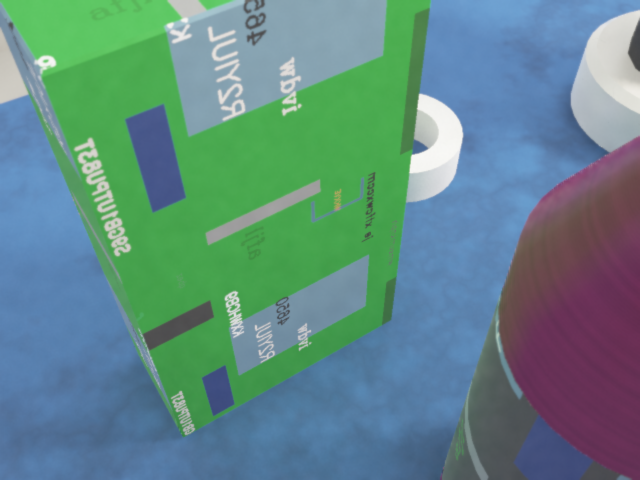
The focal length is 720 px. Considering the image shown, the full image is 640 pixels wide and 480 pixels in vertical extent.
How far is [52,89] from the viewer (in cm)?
13.3

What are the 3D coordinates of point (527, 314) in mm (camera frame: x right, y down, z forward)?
(38, 14, 132)

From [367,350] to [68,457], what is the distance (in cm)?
11.4

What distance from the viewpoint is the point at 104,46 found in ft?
0.44

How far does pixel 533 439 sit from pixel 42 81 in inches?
4.59

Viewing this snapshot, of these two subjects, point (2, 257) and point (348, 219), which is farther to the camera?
point (2, 257)

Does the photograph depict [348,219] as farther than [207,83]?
Yes

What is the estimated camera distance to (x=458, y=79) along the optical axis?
0.38 m

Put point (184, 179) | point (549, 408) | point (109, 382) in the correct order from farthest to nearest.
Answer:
point (109, 382) > point (184, 179) > point (549, 408)

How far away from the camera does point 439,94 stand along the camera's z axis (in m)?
0.37

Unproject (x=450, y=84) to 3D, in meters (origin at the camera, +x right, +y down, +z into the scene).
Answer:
(0.067, -0.080, 0.374)

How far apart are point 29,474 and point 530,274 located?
0.642 ft

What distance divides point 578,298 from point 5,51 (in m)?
1.92

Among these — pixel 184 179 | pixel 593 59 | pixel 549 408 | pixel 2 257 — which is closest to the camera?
pixel 549 408

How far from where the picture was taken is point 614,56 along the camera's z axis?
331 mm

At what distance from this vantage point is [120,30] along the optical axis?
0.450ft

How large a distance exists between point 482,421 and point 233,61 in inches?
3.90

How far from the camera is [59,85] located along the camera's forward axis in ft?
0.44

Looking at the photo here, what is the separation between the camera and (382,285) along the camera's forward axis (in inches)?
10.25

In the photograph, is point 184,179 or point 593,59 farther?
point 593,59

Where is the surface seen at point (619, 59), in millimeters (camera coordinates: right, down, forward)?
(136, -82, 329)

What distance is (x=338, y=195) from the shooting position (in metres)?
0.21

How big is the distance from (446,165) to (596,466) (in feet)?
0.64
